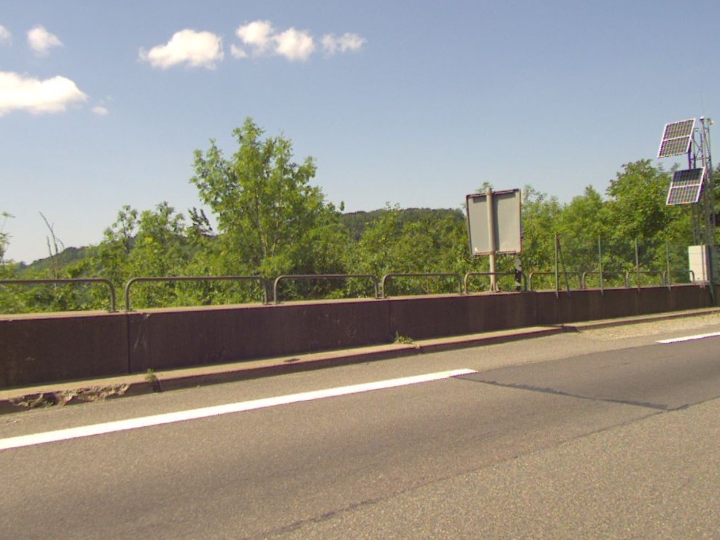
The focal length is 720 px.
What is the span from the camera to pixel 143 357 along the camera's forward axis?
857 cm

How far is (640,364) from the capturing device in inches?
434

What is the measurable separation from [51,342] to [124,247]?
19.6 m

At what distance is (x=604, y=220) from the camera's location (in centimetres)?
3332

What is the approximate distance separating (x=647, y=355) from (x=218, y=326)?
680 centimetres

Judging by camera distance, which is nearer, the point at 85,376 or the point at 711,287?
the point at 85,376

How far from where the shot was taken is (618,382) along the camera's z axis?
932 cm

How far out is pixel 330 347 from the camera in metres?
11.1

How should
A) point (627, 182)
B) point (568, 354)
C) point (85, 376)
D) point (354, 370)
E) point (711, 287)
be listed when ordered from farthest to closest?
point (627, 182)
point (711, 287)
point (568, 354)
point (354, 370)
point (85, 376)

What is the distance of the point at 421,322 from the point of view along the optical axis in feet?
42.1

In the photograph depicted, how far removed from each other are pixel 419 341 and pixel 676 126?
1891 centimetres

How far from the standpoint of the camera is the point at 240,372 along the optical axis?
29.3 feet

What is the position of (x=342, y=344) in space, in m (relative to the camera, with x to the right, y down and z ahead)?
(-0.29, 1.10, 11.27)

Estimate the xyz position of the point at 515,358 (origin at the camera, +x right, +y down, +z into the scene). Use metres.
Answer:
(2.29, 1.28, 11.25)

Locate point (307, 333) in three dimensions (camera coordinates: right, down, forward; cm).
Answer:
(-79, 90, 1070)

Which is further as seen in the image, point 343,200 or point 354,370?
point 343,200

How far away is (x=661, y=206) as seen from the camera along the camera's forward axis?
3424cm

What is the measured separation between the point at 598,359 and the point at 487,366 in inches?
77.5

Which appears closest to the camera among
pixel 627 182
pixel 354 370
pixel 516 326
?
pixel 354 370

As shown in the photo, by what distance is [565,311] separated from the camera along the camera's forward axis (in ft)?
55.2

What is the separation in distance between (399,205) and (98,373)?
1429cm

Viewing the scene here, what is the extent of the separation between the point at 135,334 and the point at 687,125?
23623mm
